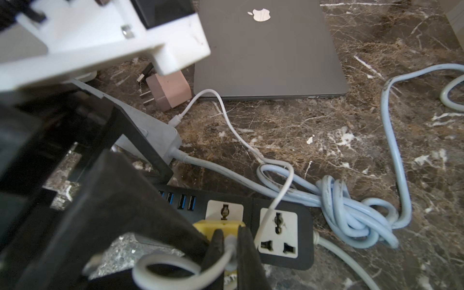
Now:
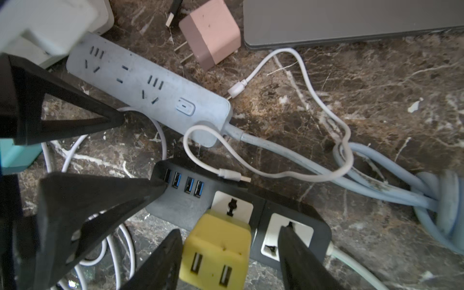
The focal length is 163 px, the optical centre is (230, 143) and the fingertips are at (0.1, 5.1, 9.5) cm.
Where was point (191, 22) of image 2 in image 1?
[155, 78]
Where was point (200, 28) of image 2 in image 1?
[161, 82]
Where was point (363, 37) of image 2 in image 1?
[272, 96]
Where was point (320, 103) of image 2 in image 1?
[248, 137]
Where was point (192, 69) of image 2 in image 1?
[153, 110]
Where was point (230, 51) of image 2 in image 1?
[183, 100]
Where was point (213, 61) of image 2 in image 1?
[169, 104]
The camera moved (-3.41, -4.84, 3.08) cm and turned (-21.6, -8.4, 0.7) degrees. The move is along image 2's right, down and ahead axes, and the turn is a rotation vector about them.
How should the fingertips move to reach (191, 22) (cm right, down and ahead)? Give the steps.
In image 1: (155, 78)
Lens distortion: small
With the camera's turn undone = (155, 78) rotated by (21.6, 8.4, -0.7) degrees = (166, -2)
Disparity in x = 166 − 191 = -25 px
Pixels from centre = 166 − 230 = -64 px
Depth = (focal length × move right − pixels from centre × move ahead) / disparity = (163 × (-3.41) − (-64) × 3.08) / (-25) = (-555.83 − (-197.12)) / (-25) = -358.71 / (-25) = 14.3 cm
Right of the camera ≈ -3.5 cm
Down from the camera ≈ -9.9 cm
From the fingertips = (right, down, depth) − fingertips = (-3.5, -9.9, 14.3) − (0.1, 5.1, 9.5) = (-3.6, -15.0, 4.8) cm
Is that point where the fingertips would close? no
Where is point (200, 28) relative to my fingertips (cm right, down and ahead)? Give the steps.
In image 1: (161, 82)
Lens distortion: small
With the camera's turn undone = (161, 82) rotated by (21.6, 8.4, -0.7) degrees = (173, 3)
Disparity in x = 173 − 200 = -27 px
Pixels from centre = 173 − 230 = -57 px
Depth = (focal length × move right − pixels from centre × move ahead) / disparity = (163 × (-3.41) − (-57) × 3.08) / (-27) = (-555.83 − (-175.56)) / (-27) = -380.27 / (-27) = 14.1 cm
Right of the camera ≈ -2.6 cm
Down from the camera ≈ -9.3 cm
From the fingertips = (right, down, depth) − fingertips = (-2.6, -9.3, 14.1) − (0.1, 5.1, 9.5) = (-2.7, -14.4, 4.6) cm
Is that point where the fingertips would close? no
